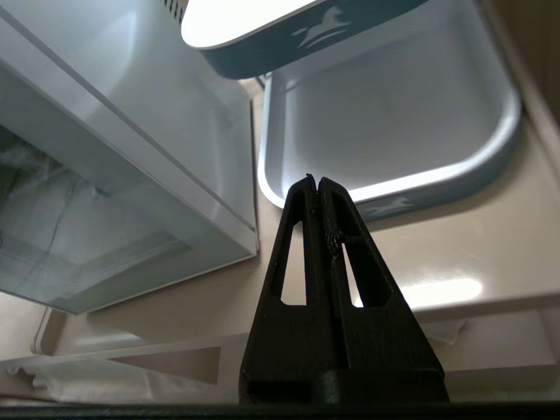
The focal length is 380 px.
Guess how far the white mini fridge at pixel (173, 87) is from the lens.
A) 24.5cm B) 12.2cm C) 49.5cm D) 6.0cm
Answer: C)
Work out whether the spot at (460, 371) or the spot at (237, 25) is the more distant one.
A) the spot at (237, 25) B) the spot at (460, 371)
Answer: B)
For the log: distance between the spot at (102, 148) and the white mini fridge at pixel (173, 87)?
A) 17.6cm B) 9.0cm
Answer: A)
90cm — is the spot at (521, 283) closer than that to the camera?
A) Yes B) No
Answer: A)
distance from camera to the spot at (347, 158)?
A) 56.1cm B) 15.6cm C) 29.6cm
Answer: A)
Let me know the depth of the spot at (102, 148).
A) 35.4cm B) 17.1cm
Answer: A)
